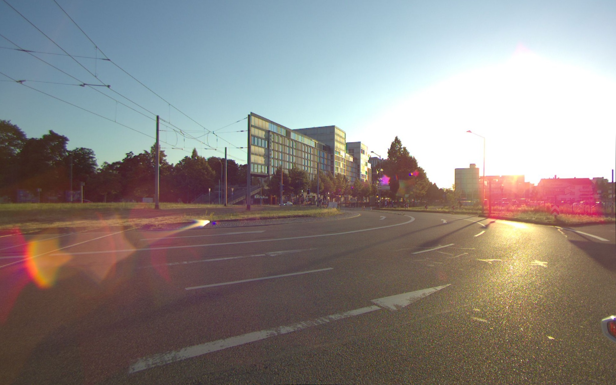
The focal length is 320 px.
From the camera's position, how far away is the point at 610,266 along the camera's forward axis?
689 cm

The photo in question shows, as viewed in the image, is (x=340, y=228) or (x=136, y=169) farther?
(x=136, y=169)

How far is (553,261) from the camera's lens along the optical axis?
737 cm

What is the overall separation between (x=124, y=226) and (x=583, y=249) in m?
15.5

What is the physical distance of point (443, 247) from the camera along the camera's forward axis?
9.13 m

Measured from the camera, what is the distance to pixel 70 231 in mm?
10810

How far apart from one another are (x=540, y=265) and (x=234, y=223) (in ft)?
36.9

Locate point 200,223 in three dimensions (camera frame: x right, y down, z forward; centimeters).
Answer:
(-485, 121, 1397)

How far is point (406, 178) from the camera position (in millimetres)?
64740

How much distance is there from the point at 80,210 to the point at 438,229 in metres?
21.9

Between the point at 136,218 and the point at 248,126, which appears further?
the point at 248,126

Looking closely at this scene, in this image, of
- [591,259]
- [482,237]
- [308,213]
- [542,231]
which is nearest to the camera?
[591,259]

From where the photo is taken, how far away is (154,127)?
98.1 ft

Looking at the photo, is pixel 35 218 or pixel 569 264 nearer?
pixel 569 264

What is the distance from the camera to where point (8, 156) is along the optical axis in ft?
256

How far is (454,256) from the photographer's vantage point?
25.4 ft

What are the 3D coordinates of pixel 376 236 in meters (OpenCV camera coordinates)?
(2.34, 1.40, 11.10)

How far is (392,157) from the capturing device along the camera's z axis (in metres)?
69.5

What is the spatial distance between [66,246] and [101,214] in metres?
11.7

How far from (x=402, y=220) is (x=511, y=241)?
807cm

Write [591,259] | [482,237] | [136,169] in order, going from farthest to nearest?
[136,169]
[482,237]
[591,259]

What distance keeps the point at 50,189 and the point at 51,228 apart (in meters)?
77.7

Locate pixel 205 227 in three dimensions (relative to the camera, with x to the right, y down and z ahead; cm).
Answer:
(-431, 128, 1297)
